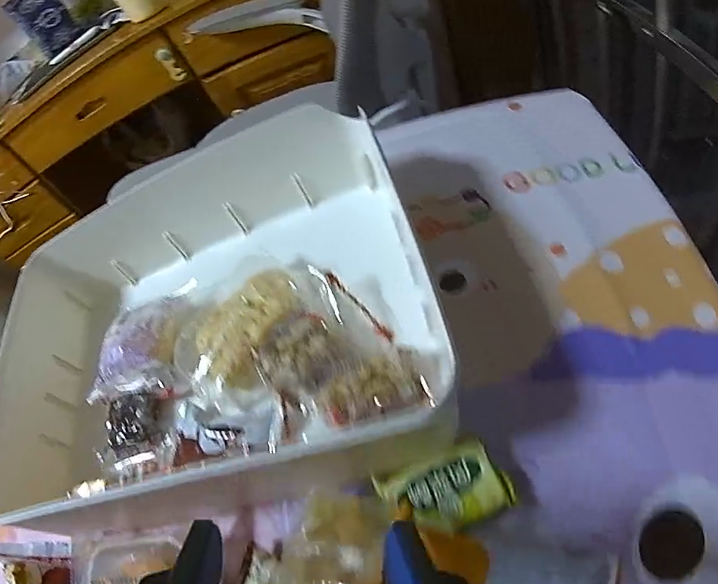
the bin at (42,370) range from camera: 33 cm
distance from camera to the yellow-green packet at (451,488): 22 cm
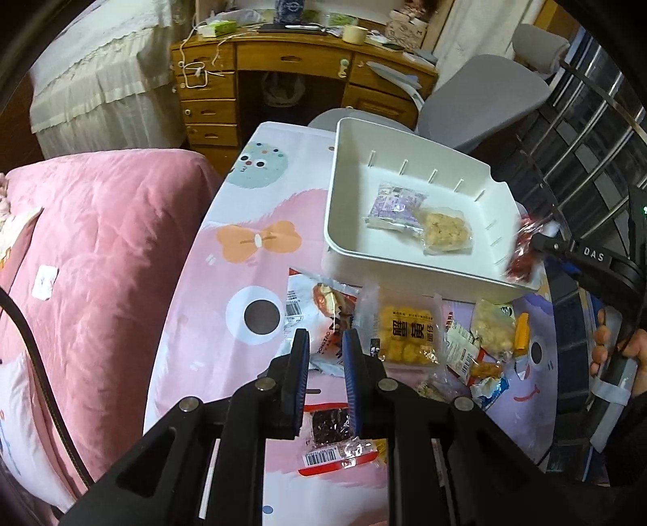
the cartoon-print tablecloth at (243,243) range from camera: 31 cm
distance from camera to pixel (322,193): 37 cm
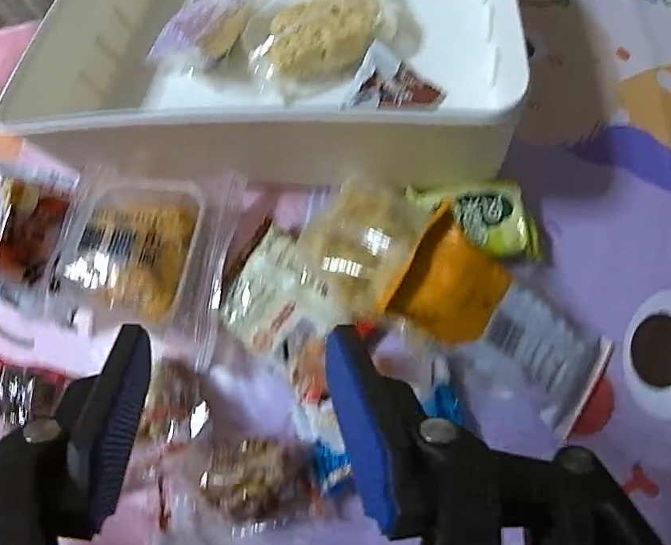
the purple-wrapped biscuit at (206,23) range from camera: 29 cm
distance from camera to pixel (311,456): 22 cm
